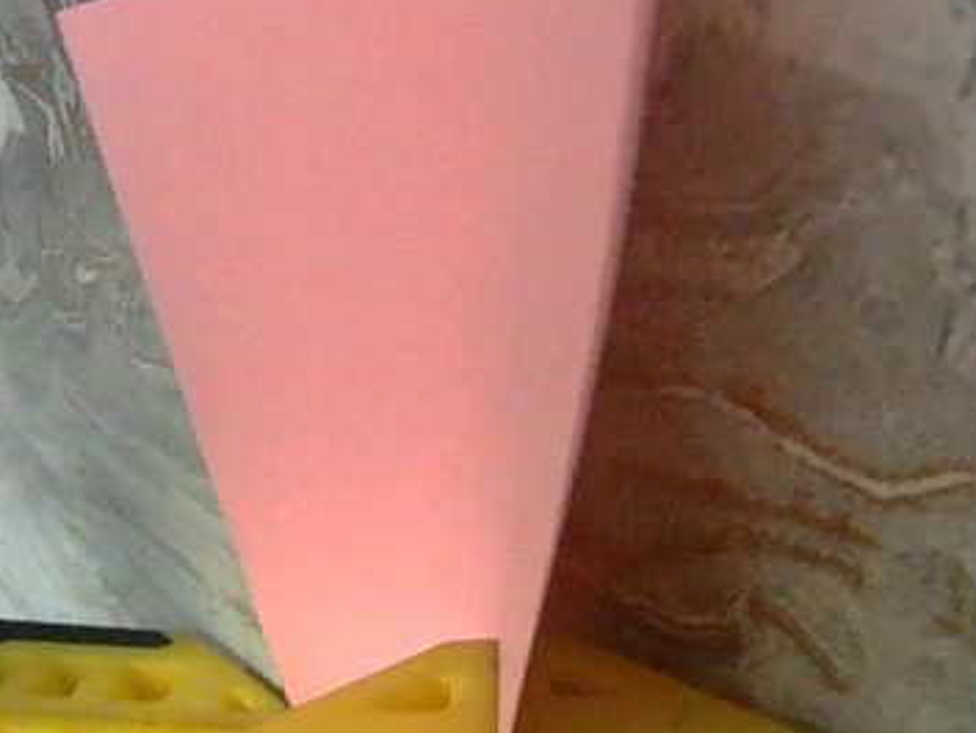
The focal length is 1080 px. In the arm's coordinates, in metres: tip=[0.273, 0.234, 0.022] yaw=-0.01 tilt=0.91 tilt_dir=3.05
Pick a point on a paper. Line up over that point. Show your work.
Paper: at (363, 125)
Going straight down, the gripper lands at: (559, 655)
Gap right in the image ≈ -0.019 m
Gap up in the image ≈ 0.046 m
Image right, in the arm's axes = (cos(yaw), sin(yaw)) = (cos(-0.01), sin(-0.01)) = (1.000, -0.010)
Image up, in the arm's axes = (-sin(yaw), cos(yaw)) = (0.010, 1.000)
Move = gap right * image right + gap up * image up = -0.019 * (1.000, -0.010) + 0.046 * (0.010, 1.000) = (-0.019, 0.046) m
Goal = tip + move = (0.273, 0.234) + (-0.019, 0.046) = (0.254, 0.280) m
Distance to move = sqrt((-0.019)^2 + 0.046^2) = 0.050 m
Lined up before the move (within 0.02 m)? 0.050 >= 0.02, so no
